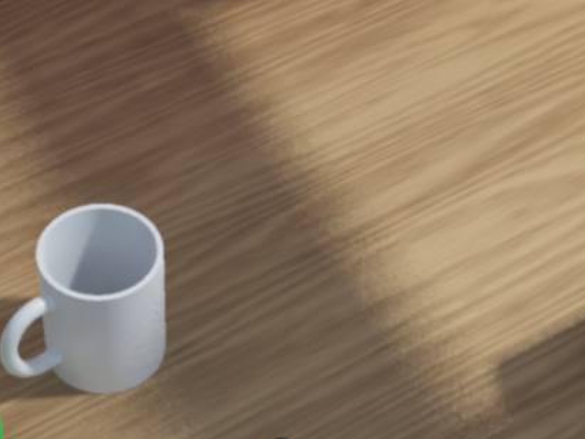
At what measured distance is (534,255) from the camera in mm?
1163

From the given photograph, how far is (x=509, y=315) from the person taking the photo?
1130 mm

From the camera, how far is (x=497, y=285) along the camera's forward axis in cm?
114.6

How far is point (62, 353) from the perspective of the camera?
106.2cm

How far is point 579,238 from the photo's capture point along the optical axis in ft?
3.854
